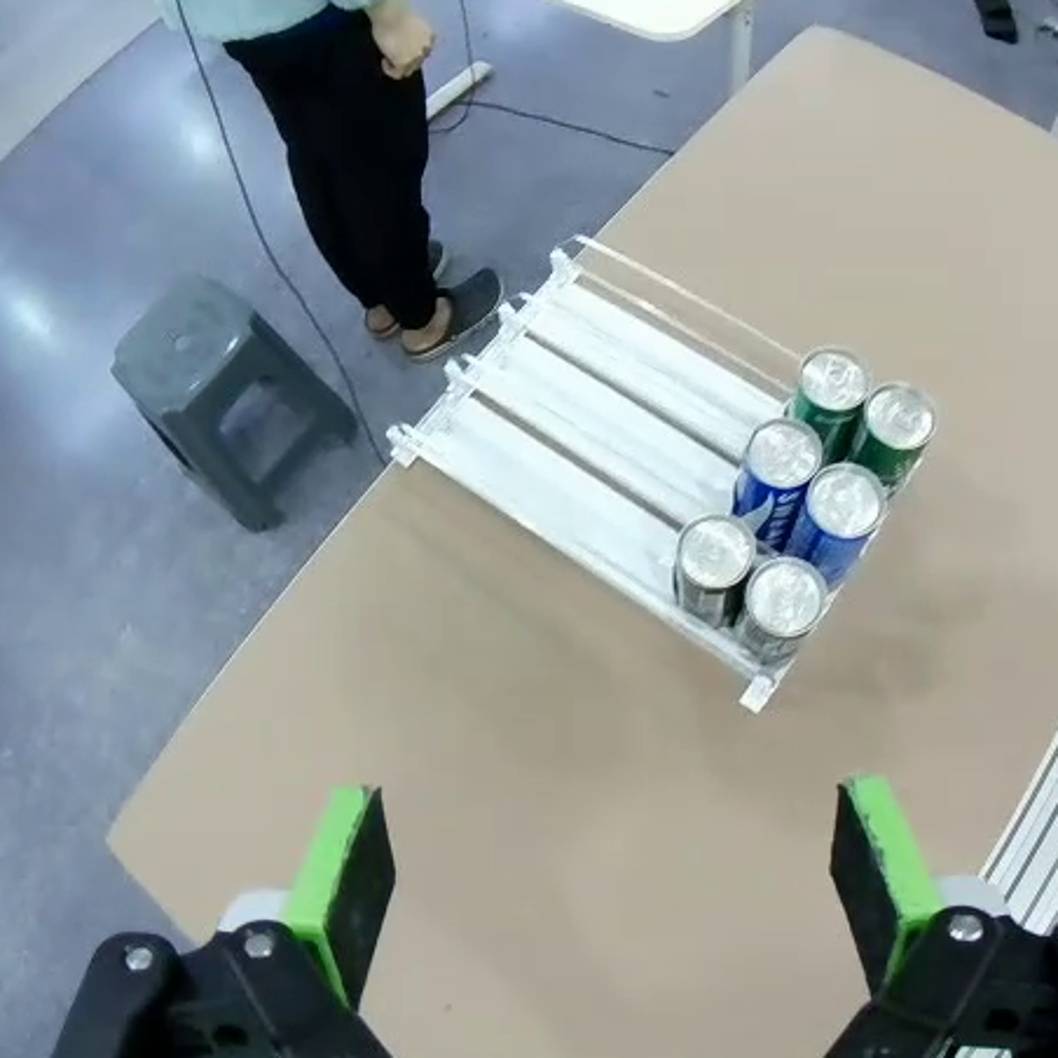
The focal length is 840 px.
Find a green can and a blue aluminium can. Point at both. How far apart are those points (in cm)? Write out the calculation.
Green can: at (832, 394), depth ≈ 56.1 cm
Blue aluminium can: at (785, 452), depth ≈ 54.7 cm
Offset across the image ≈ 5.6 cm
Depth offset = 56.1 − 54.7 = 1.4 cm
Straight-line distance = √(offset across the image² + depth offset²) = √(5.6² + 1.4²) = 5.8 cm
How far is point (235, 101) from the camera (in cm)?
221.1
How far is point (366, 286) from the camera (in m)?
1.577
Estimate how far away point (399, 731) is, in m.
0.641
